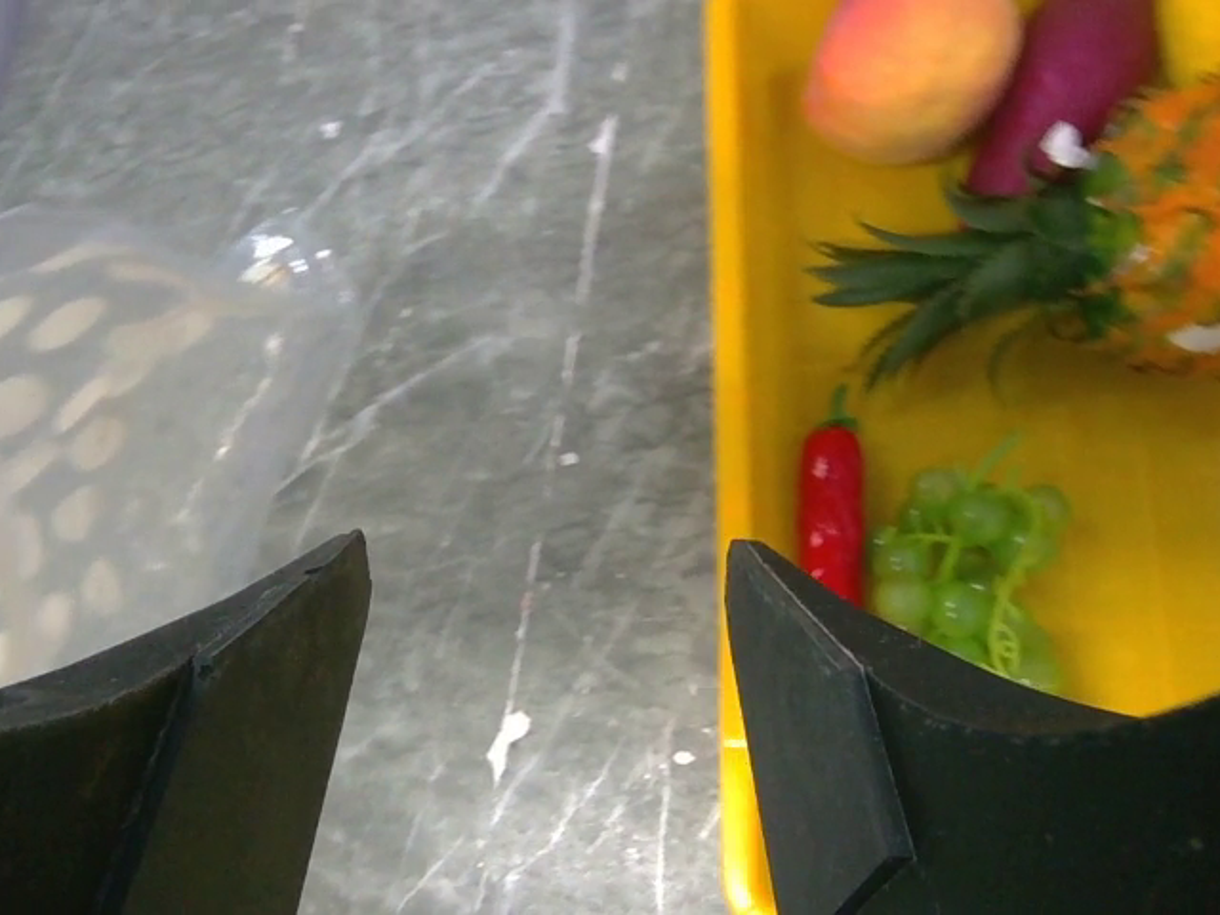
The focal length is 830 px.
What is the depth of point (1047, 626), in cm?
30.7
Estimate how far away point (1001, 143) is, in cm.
30.5
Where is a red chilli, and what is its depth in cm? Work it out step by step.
Location: (830, 452)
Edge pixels: (799, 495), (862, 495)
Size in pixels = 862 - 799 = 63 px
Physical size ≈ 2.3 cm
Distance = focal length · physical size / size in pixels = 830 · 2.3 / 63 = 30.3 cm
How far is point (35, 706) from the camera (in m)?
0.074
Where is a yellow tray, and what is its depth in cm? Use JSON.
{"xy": [1207, 586], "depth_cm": 29.0}
